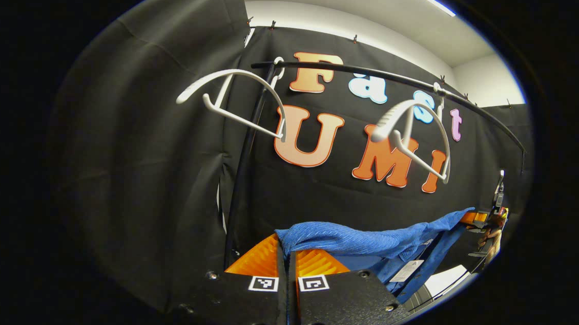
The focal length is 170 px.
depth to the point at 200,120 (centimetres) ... 60.4
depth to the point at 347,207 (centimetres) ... 79.8
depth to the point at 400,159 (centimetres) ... 69.7
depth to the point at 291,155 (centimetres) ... 81.7
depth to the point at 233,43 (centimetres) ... 62.0
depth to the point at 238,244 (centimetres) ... 92.9
